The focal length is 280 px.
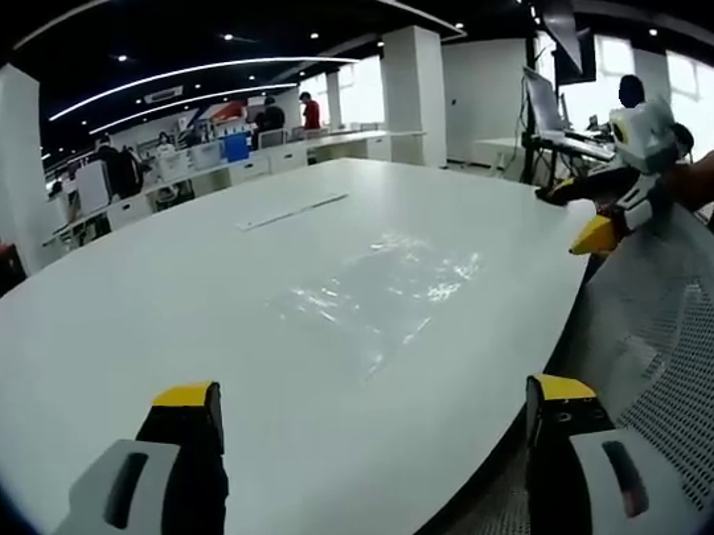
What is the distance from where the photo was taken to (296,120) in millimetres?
5950

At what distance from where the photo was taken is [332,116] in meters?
5.938

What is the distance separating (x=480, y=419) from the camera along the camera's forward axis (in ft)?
0.583

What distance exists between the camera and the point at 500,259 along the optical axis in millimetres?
378

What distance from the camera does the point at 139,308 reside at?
356mm

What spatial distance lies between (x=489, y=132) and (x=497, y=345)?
5.084m

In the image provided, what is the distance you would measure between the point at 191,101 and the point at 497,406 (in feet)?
24.009

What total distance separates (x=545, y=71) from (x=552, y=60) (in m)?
0.117

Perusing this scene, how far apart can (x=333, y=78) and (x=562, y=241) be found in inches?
269.85

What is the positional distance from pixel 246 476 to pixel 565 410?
20.5 centimetres

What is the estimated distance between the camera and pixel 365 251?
17.63 inches

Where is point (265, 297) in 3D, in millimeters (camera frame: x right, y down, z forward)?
(-123, 41, 359)

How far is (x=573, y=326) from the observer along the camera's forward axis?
0.252 metres

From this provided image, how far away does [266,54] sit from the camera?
4.375 metres

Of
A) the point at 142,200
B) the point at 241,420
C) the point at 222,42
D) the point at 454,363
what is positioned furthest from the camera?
the point at 222,42

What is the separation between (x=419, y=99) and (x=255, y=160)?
9.317ft

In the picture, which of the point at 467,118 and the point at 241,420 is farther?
the point at 467,118

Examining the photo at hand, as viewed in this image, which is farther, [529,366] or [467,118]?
[467,118]

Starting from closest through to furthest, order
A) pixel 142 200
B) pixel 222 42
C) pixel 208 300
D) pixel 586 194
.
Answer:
1. pixel 586 194
2. pixel 208 300
3. pixel 142 200
4. pixel 222 42

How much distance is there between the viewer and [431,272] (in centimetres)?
37.1

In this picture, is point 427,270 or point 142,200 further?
point 142,200

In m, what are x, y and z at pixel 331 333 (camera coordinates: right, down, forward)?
(-0.027, 0.070, 0.289)

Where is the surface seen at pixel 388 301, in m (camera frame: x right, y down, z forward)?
(0.036, 0.041, 0.328)
